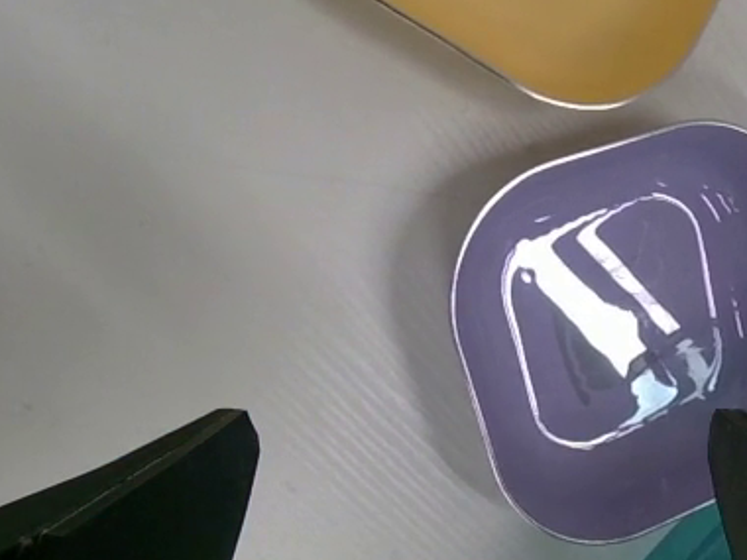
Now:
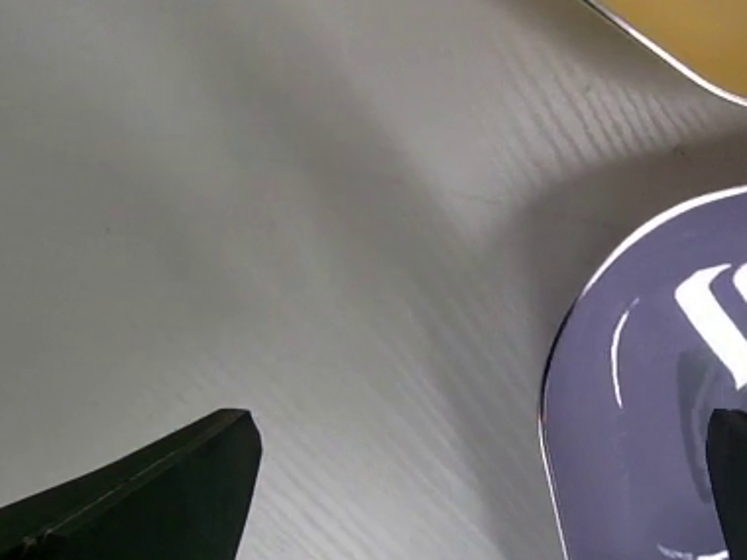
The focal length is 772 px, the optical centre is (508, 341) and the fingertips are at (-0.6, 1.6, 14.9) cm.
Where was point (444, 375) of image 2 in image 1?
[384, 319]
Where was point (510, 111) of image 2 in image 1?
[412, 128]
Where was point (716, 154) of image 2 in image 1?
[556, 147]
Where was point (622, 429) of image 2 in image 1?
[520, 350]
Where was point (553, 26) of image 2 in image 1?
[437, 70]
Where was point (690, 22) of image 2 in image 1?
[527, 60]
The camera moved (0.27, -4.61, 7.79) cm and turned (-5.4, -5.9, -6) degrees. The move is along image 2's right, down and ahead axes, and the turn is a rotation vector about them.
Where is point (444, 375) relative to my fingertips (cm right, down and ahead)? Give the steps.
Match in image 1: (384, 319)
Lens distortion: small
With the camera's turn undone = (384, 319) rotated by (5.4, 5.9, 6) degrees = (471, 238)
Parallax in y = 238 - 375 = -137 px
Pixels from centre = 238 - 341 = -103 px
Depth = (focal length * move down - pixels from centre * move ahead) / parallax = (772 * (-4.61) - (-103) * 7.79) / (-137) = (-3558.92 - (-802.37)) / (-137) = -2756.55 / (-137) = 20.1 cm
Right of the camera = (x - centre x) * depth / focal length = (444 - 508) * 20.1 / 772 = -1.7 cm
Down from the camera = (y - centre y) * depth / focal length = (375 - 341) * 20.1 / 772 = 0.9 cm
Offset = (right, down, depth) - fingertips = (-1.7, 0.9, 20.1) - (-0.6, 1.6, 14.9) = (-1.1, -0.7, 5.2) cm
Would closing now pinch that exact spot? no
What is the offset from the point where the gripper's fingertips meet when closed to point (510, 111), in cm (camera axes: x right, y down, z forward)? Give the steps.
Match in image 1: (412, 128)
Lens distortion: small
With the camera's turn undone = (412, 128) rotated by (5.4, 5.9, 6) degrees = (517, 44)
Parallax in y = 44 - 111 = -67 px
Pixels from centre = 44 - 341 = -297 px
Depth = (focal length * move down - pixels from centre * move ahead) / parallax = (772 * (-4.61) - (-297) * 7.79) / (-67) = (-3558.92 - (-2313.63)) / (-67) = -1245.29 / (-67) = 18.6 cm
Right of the camera = (x - centre x) * depth / focal length = (510 - 508) * 18.6 / 772 = 0.0 cm
Down from the camera = (y - centre y) * depth / focal length = (111 - 341) * 18.6 / 772 = -5.5 cm
Offset = (right, down, depth) - fingertips = (0.0, -5.5, 18.6) - (-0.6, 1.6, 14.9) = (0.6, -7.1, 3.7) cm
Would closing now pinch that exact spot? no
